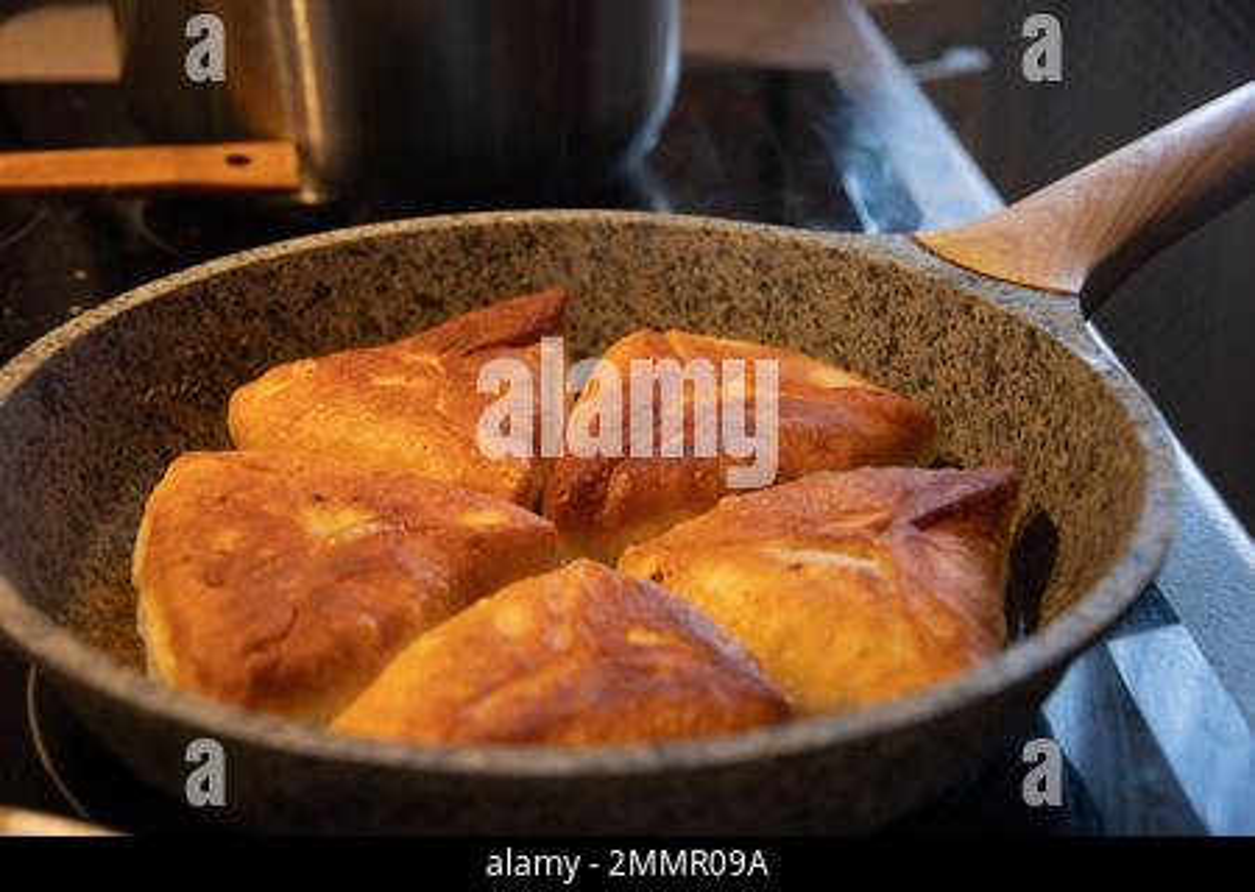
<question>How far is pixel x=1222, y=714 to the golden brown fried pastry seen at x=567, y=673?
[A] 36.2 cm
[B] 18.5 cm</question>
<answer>[B] 18.5 cm</answer>
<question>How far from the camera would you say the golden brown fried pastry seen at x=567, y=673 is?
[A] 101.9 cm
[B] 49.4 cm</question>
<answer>[B] 49.4 cm</answer>
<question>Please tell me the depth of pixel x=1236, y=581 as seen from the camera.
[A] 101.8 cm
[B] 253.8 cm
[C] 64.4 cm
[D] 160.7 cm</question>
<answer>[C] 64.4 cm</answer>
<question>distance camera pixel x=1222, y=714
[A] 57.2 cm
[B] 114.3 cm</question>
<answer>[A] 57.2 cm</answer>
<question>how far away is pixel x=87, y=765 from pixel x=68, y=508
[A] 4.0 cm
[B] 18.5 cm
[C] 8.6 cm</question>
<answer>[C] 8.6 cm</answer>
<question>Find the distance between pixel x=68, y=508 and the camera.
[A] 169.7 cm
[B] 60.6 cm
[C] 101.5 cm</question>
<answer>[B] 60.6 cm</answer>
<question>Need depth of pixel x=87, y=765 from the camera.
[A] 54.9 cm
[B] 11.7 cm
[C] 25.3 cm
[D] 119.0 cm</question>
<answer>[A] 54.9 cm</answer>
